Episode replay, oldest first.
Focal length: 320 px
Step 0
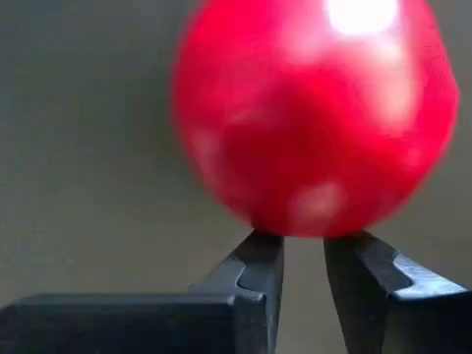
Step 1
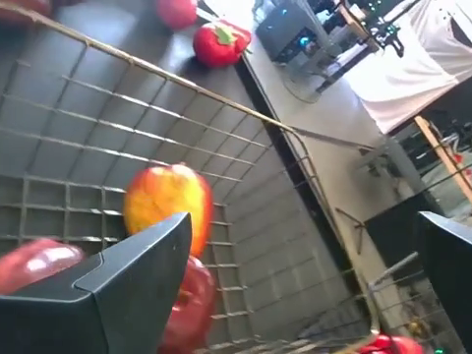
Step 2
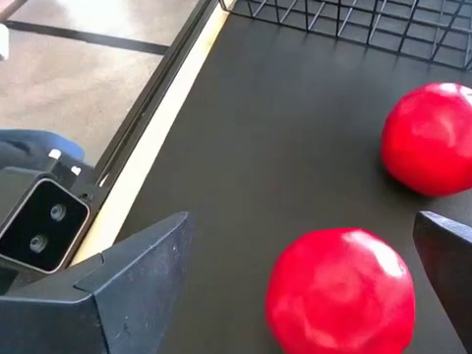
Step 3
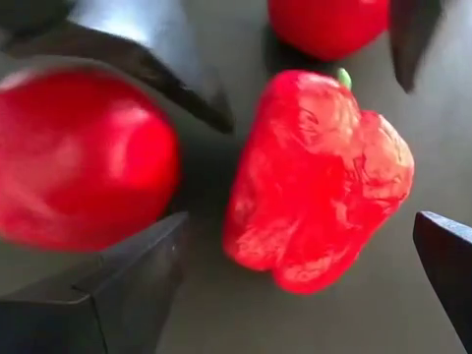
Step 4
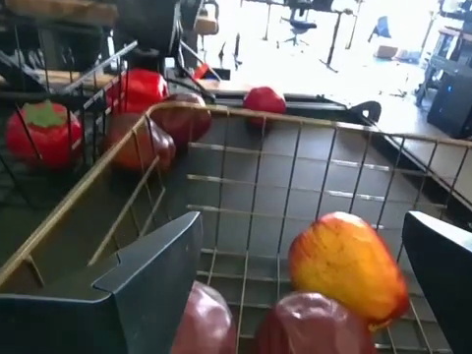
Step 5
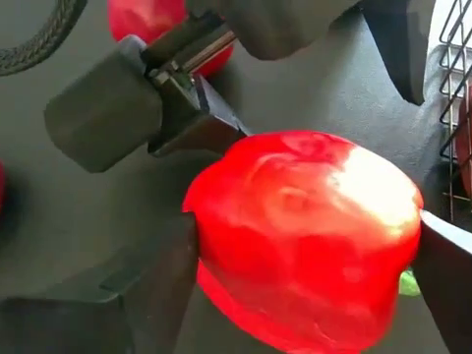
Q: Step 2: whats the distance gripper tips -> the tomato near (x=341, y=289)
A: 1.4 inches.
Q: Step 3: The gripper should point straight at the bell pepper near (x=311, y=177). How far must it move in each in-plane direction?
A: Left 0.1 inches, then up 0.9 inches.
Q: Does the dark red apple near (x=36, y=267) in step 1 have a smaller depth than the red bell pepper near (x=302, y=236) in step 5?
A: No.
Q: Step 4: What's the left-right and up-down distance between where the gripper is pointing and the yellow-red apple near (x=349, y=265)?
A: Right 1.3 inches, then down 2.9 inches.
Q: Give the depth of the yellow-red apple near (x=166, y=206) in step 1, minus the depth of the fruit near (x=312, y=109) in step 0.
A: 7.5 inches.
